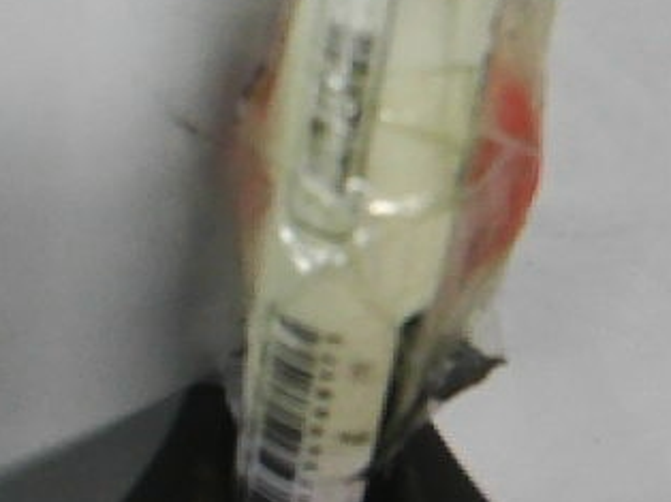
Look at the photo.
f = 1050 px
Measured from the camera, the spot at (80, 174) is 10.2 cm away.
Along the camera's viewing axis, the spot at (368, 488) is 9.7 cm out.
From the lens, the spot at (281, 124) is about 8.3 cm away.
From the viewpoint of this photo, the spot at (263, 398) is 9.2 cm away.
